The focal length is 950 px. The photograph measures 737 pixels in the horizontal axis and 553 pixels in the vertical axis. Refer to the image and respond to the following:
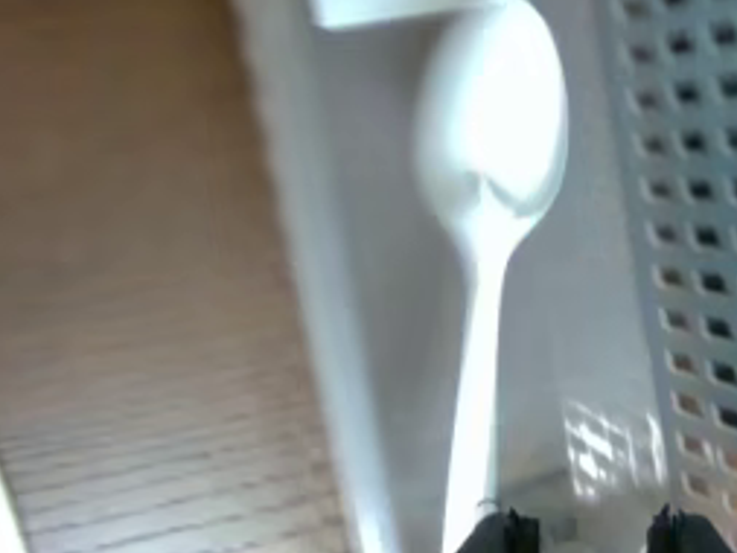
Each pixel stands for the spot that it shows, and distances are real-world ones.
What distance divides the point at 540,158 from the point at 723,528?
0.412 ft

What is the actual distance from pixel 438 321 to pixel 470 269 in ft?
0.058

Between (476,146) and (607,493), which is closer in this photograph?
(476,146)

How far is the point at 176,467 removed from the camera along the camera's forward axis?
0.862 ft

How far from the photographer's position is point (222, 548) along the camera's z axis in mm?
268

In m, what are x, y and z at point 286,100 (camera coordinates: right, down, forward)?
(-0.020, -0.046, 0.256)

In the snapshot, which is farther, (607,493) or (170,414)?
(607,493)

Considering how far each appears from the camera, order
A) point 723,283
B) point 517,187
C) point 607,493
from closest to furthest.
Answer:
point 723,283, point 517,187, point 607,493

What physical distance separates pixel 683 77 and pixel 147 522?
0.183 m

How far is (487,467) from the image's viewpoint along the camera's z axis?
0.283 m

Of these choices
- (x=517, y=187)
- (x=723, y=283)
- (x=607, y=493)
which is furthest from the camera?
(x=607, y=493)

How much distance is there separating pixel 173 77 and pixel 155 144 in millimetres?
17

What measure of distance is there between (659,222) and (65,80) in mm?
163

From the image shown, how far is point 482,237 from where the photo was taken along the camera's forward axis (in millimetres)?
273

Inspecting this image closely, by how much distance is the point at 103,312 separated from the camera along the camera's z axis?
0.836 feet

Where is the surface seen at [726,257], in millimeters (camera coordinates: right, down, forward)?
(98, -5, 246)

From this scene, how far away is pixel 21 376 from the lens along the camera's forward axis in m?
0.252

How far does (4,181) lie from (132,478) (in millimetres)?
79

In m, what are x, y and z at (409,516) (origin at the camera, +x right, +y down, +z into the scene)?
(0.013, 0.069, 0.279)

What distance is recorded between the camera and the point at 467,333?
0.910ft

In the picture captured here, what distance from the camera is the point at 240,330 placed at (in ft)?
0.864

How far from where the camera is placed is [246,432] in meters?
0.266

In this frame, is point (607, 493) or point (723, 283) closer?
point (723, 283)
